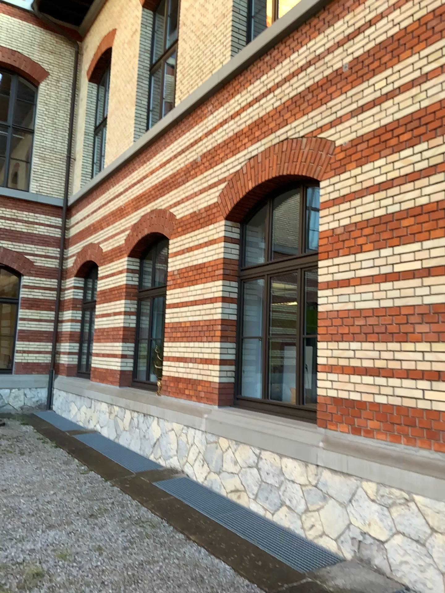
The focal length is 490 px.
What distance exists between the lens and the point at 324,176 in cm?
475

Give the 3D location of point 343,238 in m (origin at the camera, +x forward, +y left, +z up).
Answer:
(4.47, -1.10, 0.47)

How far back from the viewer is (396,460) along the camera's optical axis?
12.3 ft

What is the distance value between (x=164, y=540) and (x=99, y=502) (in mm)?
1090

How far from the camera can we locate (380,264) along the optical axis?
4094 mm

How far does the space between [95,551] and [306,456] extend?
1926 mm

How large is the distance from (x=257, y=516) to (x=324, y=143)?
3.63m

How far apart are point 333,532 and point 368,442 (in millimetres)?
829

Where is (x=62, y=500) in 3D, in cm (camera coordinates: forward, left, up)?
(498, 161, -213)

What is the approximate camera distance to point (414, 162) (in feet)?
12.8

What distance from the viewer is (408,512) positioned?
3.54 m

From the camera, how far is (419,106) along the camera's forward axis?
391 centimetres

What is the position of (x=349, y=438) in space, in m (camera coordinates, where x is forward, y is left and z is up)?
(4.16, -1.09, -1.25)

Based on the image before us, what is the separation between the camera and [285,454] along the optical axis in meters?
4.61

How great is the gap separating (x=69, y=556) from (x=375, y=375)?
2.79 meters

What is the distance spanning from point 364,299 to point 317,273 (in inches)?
24.7

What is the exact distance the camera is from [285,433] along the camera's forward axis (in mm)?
4770

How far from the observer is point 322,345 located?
4.57m
